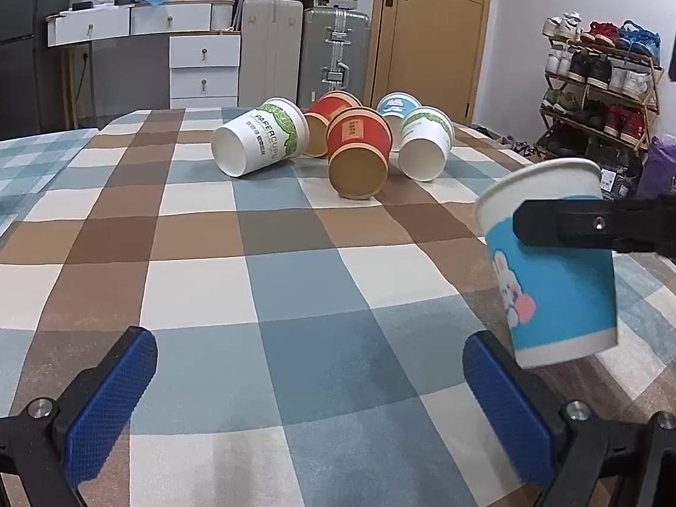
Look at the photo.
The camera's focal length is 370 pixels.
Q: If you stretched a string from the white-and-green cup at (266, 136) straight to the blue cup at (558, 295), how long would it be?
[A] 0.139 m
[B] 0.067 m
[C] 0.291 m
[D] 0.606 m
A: [C] 0.291 m
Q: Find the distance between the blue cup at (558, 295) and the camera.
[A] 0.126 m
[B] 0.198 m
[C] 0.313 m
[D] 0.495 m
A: [A] 0.126 m
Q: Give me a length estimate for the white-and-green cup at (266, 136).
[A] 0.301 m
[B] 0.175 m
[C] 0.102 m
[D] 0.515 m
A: [C] 0.102 m
